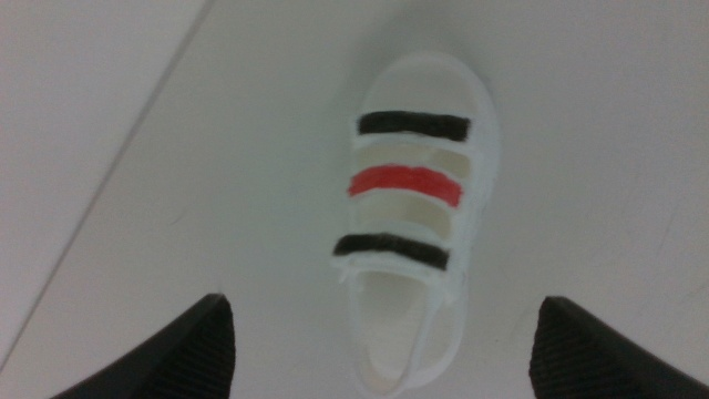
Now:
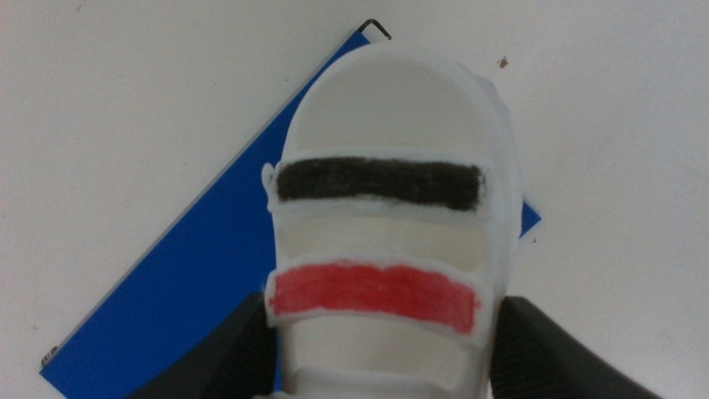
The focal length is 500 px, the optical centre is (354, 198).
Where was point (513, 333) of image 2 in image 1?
on the gripper
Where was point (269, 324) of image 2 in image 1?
on the gripper
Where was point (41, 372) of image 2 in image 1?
out of view
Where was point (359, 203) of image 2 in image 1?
moved
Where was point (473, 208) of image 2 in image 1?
moved
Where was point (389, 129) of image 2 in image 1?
moved
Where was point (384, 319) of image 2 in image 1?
moved
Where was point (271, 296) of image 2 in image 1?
on the gripper
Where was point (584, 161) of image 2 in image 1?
out of view
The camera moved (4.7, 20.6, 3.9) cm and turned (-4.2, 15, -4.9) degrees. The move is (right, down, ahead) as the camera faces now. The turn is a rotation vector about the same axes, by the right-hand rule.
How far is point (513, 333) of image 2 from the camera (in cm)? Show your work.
Same point in image 1: it moves with the camera, so can't triangulate
Depth ≈ 10.3 cm
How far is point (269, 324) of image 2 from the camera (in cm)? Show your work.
Same point in image 1: it moves with the camera, so can't triangulate
Depth ≈ 10.9 cm
